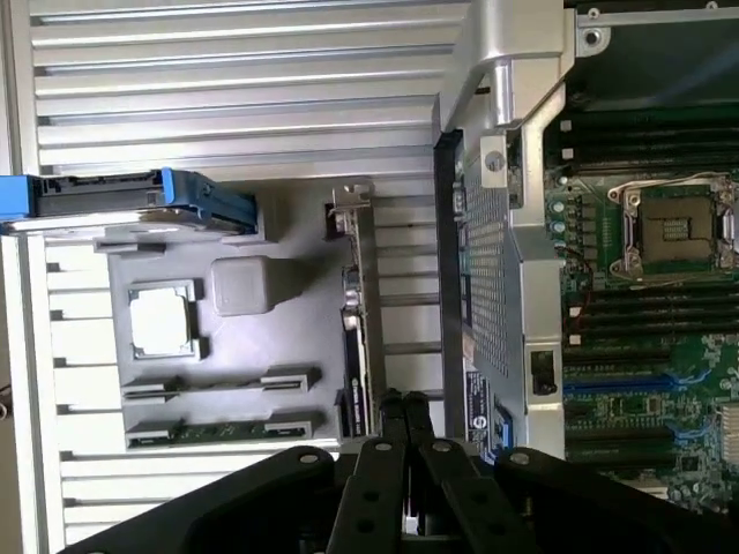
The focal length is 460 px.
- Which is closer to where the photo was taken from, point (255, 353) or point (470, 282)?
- point (470, 282)
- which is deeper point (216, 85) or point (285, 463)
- point (216, 85)
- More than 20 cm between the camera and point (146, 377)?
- yes
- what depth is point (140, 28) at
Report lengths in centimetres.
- 36.7 cm
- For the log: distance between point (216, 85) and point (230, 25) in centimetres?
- 5.0 cm
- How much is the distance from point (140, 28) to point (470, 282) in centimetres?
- 33.4 cm
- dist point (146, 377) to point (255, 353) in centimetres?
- 9.2 cm
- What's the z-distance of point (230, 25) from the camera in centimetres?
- 36.4 cm
